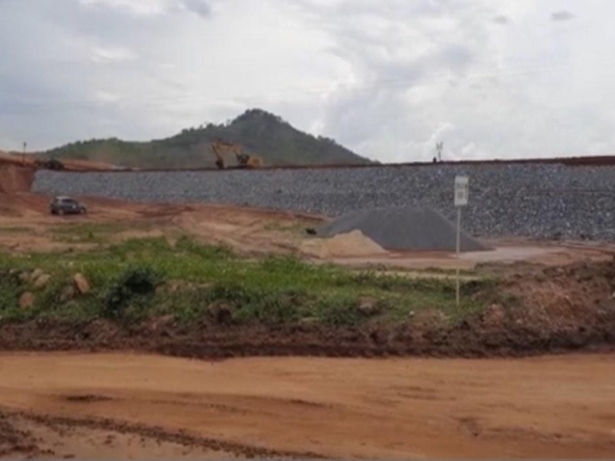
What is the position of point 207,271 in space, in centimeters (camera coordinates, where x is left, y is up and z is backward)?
(188, -78, -1881)

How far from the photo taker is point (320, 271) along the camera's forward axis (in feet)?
68.3

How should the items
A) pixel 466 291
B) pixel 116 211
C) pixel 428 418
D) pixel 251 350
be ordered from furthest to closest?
pixel 116 211, pixel 466 291, pixel 251 350, pixel 428 418

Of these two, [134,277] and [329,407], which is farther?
[134,277]

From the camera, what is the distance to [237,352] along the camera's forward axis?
48.8 feet

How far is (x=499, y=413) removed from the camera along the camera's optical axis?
11.0 m

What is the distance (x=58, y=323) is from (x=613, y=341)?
29.2 feet

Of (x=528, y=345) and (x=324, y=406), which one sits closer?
(x=324, y=406)

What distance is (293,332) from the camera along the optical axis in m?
15.4

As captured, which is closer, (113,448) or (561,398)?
(113,448)

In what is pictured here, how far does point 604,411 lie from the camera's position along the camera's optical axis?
1139 centimetres

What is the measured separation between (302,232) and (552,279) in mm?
25508

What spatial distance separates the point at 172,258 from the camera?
79.0ft

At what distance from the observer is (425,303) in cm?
1642

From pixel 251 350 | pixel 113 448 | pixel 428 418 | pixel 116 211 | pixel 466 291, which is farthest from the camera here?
pixel 116 211

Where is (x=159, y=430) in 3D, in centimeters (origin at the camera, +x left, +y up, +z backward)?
(144, -195, -981)

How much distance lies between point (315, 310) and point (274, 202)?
38850 mm

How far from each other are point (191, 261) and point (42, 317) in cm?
586

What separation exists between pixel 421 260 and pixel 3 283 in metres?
15.5

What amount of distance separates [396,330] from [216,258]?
502 inches

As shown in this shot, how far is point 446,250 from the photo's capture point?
118 ft

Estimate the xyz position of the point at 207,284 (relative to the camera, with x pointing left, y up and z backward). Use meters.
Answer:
(1.68, -0.91, -16.94)

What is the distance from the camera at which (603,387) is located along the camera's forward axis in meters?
12.7
